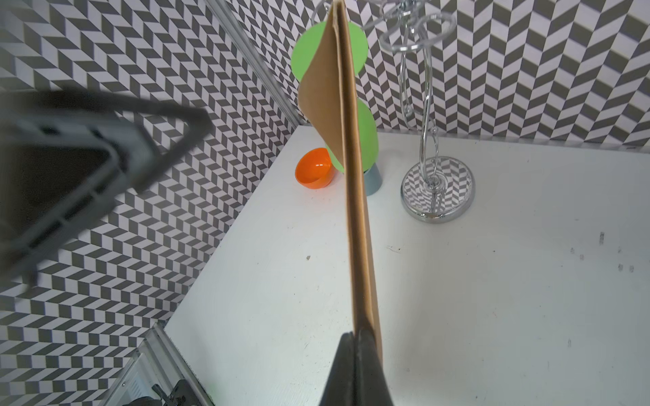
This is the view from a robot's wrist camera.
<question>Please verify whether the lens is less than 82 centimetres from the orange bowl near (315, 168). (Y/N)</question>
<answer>Y</answer>
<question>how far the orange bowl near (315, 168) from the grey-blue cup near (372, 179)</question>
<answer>about 19.2 centimetres</answer>
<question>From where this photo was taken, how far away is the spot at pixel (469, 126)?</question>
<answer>about 48.6 centimetres</answer>
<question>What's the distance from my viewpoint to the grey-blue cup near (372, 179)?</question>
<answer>about 50.7 centimetres</answer>
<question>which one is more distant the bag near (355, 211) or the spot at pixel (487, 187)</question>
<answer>the spot at pixel (487, 187)</answer>
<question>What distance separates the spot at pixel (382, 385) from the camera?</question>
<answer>about 6.3 centimetres</answer>
